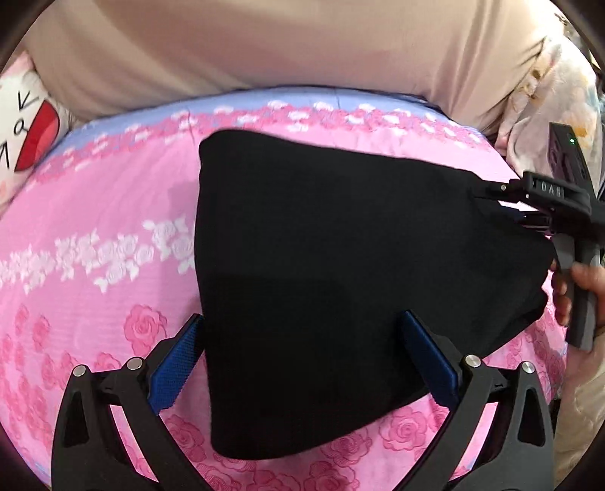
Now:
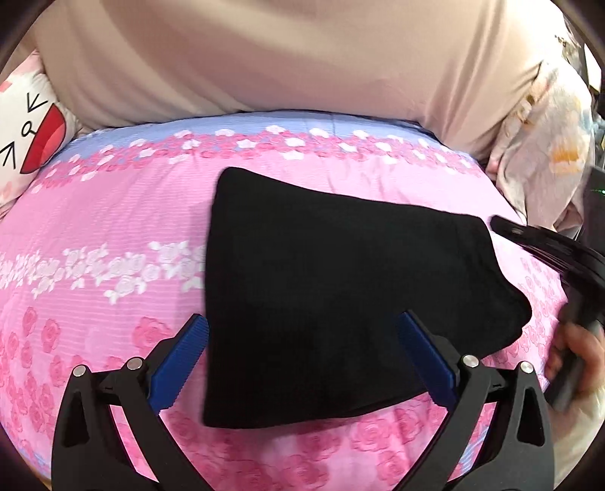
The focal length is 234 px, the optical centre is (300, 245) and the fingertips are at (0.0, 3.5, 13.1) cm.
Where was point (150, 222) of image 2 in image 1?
[143, 202]
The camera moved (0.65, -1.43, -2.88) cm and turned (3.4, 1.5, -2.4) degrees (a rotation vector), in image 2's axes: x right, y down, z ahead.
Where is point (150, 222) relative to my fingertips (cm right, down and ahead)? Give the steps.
Same point in image 1: (143, 202)
Lens distortion: too large to triangulate
Depth by eye ≈ 23.3 cm
Right of the camera ≈ -17.8 cm
Down from the camera ≈ -2.7 cm
Offset = (right, down, depth) − fingertips = (-17.8, -2.7, 23.3) − (0.0, 3.5, 13.1) = (-17.8, -6.2, 10.2) cm
Is that point where the fingertips would close? no
